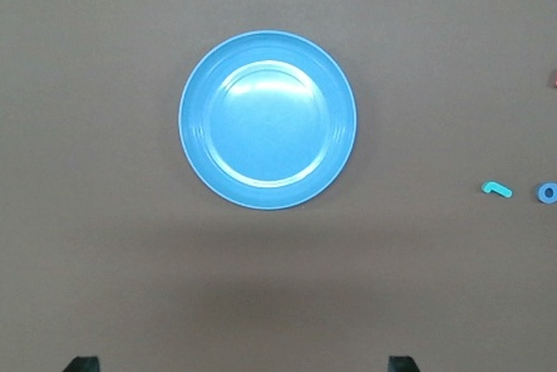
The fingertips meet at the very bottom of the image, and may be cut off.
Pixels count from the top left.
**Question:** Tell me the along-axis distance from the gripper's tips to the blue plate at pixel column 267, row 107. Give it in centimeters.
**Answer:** 40.5 centimeters

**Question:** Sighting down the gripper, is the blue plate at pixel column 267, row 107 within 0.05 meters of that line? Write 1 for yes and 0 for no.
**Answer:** 0

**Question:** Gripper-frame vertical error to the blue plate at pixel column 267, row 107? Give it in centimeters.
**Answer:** up: 11.3 centimeters

